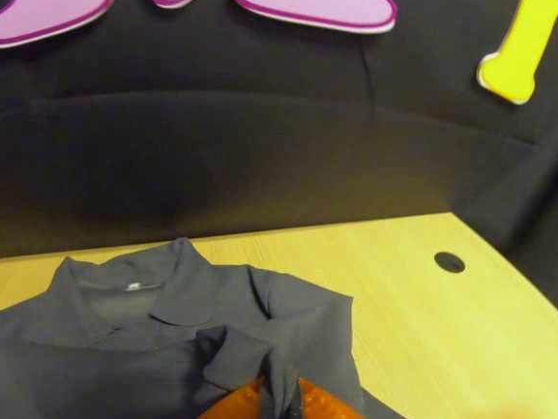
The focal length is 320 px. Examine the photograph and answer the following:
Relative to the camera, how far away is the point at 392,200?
452 millimetres

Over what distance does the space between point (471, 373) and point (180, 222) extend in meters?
0.397

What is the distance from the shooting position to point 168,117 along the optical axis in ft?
0.850

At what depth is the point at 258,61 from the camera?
0.784 ft

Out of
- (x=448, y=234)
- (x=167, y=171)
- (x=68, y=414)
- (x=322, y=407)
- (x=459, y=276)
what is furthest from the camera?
(x=448, y=234)

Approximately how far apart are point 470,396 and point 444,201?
0.376m

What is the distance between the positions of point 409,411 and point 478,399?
8.3 centimetres

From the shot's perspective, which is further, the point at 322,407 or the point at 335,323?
the point at 335,323

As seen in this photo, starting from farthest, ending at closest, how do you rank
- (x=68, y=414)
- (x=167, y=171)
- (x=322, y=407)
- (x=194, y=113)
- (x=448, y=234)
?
1. (x=448, y=234)
2. (x=167, y=171)
3. (x=194, y=113)
4. (x=68, y=414)
5. (x=322, y=407)

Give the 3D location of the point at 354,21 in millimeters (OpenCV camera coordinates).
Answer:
(63, -186, 216)

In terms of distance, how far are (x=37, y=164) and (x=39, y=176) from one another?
0.019 metres

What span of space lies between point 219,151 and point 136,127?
0.288 feet

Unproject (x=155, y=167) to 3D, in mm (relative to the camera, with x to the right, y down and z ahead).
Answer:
(-127, -51, 299)

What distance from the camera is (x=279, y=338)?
0.269 m

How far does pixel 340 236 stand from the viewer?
0.449m

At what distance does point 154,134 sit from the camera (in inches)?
10.55

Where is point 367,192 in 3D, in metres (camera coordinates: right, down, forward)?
(0.122, -0.029, 0.420)

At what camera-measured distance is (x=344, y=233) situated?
455 millimetres

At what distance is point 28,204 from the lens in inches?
10.75

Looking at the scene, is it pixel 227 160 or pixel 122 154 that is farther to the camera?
pixel 227 160

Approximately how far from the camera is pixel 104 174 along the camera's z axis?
0.284 meters

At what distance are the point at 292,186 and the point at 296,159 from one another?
0.047 m

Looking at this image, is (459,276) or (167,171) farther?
(459,276)
